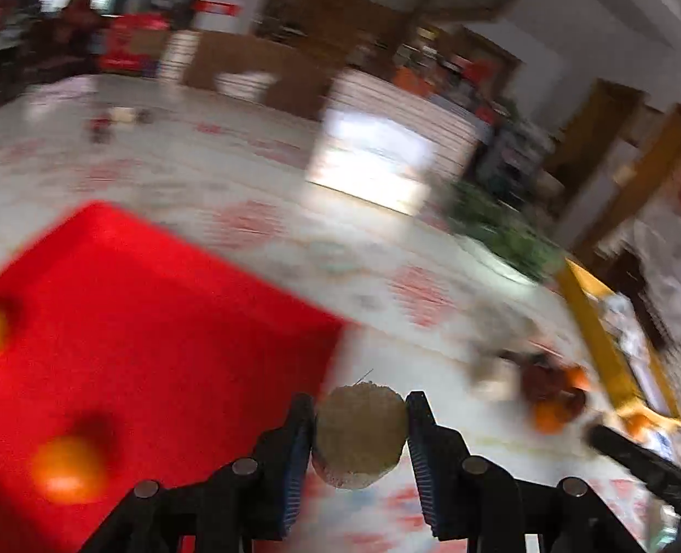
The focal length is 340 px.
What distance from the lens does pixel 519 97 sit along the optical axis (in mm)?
3759

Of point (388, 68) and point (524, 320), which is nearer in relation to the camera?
point (524, 320)

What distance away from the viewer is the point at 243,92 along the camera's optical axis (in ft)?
2.552

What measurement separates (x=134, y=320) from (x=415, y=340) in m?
0.217

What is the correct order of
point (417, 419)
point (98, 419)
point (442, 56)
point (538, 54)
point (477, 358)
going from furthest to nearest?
point (538, 54)
point (442, 56)
point (477, 358)
point (98, 419)
point (417, 419)

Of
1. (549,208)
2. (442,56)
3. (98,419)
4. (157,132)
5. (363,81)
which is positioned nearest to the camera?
(98,419)

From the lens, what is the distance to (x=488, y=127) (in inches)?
99.69

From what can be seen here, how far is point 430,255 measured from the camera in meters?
0.397

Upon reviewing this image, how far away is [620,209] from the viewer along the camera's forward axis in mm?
1993

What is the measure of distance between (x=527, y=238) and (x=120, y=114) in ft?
2.105

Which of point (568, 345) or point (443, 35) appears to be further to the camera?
point (443, 35)

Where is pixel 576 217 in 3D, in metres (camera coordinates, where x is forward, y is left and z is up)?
(2.561, -2.177, 0.615)

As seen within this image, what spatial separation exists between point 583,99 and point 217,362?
443.6 centimetres

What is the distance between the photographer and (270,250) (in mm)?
294

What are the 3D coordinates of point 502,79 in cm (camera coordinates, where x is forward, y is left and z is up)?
(367.4, -215.1, 280.6)

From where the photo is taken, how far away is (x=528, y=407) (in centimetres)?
26.2

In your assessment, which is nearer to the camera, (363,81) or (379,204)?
(379,204)

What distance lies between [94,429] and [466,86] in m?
3.339

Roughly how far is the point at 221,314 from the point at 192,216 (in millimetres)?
123

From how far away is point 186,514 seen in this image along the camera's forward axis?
59mm

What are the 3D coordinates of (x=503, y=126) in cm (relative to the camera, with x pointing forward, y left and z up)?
(333.9, -186.3, 182.2)

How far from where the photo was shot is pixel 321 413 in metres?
0.110

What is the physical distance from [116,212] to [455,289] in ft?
1.112
